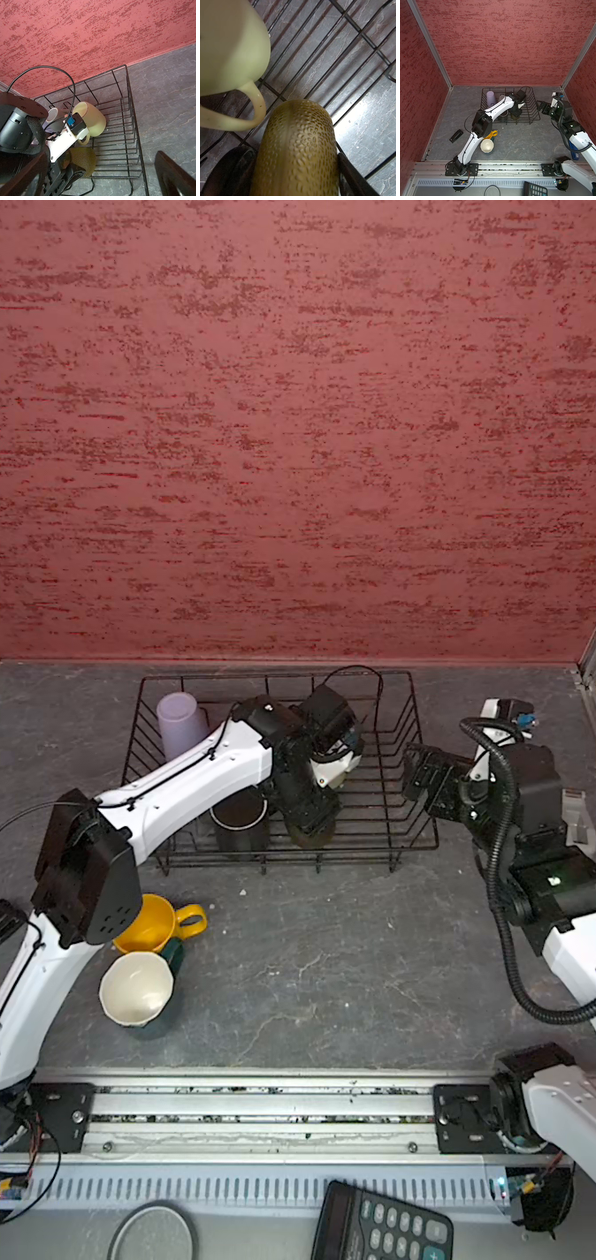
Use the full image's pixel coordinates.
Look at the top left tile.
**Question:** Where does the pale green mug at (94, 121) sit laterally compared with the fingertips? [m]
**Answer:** left 0.018 m

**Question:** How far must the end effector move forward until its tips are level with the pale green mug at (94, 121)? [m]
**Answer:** 0.199 m

